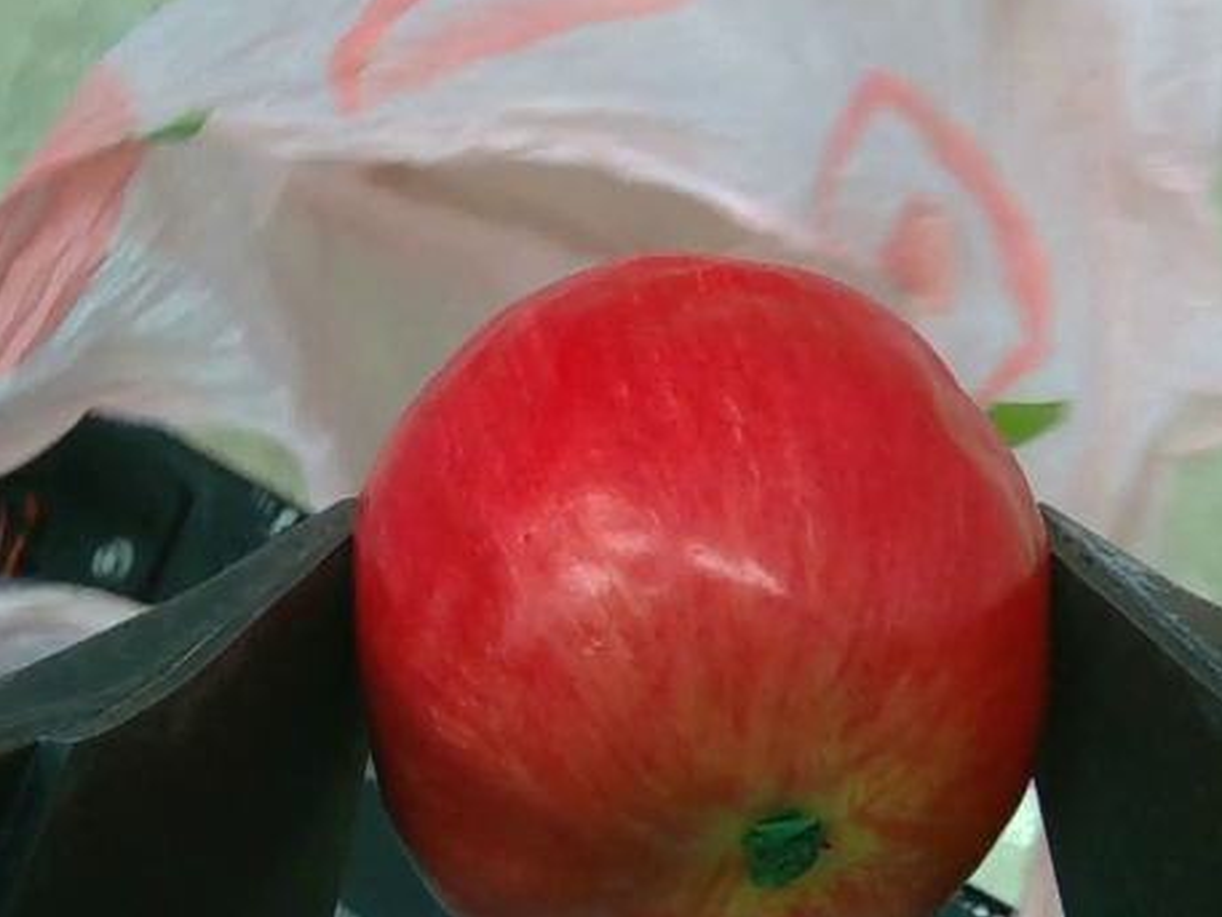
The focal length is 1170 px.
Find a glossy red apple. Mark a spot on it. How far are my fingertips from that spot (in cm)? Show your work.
Where the fingertips would meet: at (704, 543), depth: about 14.8 cm
Glossy red apple: at (701, 602), depth: about 9.6 cm
Forward = object depth - fingertip depth = 9.6 - 14.8 = -5.2 cm
Right of the fingertips: about 0.0 cm
Down from the fingertips: about -0.4 cm
Distance = sqrt(forward^2 + right^2 + down^2) = sqrt((-5.2)^2 + 0.0^2 + (-0.4)^2) = 5.2 cm
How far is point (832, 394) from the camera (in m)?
0.108
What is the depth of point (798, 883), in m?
0.103
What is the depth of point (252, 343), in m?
0.255
